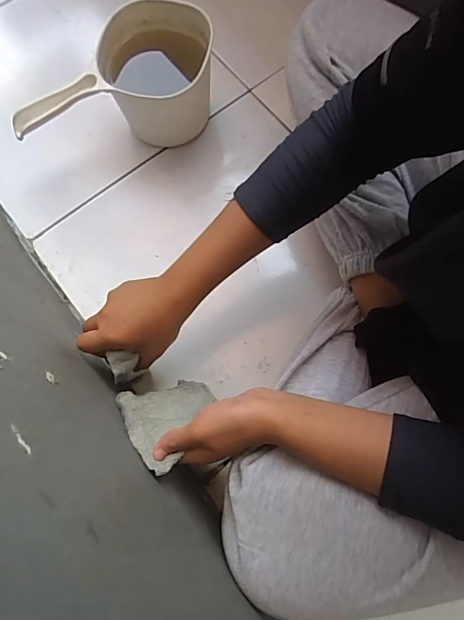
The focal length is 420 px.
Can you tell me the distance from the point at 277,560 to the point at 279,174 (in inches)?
12.66

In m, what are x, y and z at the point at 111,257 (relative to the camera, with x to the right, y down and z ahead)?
(-0.167, -0.073, 0.577)

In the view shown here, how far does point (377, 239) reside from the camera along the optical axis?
439 millimetres

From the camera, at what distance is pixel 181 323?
0.420m

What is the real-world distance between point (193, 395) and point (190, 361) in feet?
0.377

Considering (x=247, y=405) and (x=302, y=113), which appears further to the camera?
(x=302, y=113)

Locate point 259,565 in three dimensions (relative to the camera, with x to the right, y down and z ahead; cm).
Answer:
(2.3, 21.2, 34.3)

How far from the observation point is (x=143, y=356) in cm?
43.9

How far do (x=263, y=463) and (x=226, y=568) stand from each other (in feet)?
0.346

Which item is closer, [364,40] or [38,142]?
[364,40]

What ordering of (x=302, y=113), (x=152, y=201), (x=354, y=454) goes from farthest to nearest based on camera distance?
1. (x=152, y=201)
2. (x=302, y=113)
3. (x=354, y=454)

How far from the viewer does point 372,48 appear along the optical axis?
0.422 metres

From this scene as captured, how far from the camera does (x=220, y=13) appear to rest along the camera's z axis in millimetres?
690

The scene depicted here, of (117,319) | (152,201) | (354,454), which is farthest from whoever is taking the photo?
(152,201)

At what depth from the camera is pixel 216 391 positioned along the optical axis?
0.523 metres

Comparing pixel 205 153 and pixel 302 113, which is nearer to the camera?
pixel 302 113

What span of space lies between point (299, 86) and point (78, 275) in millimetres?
363

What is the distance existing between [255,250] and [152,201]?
10.12 inches

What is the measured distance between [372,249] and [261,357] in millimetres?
191

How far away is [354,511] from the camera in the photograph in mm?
338

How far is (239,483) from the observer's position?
35.7cm

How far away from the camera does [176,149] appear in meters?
0.615

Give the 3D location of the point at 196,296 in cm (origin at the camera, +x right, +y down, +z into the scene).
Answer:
(-3.5, -1.3, 40.8)
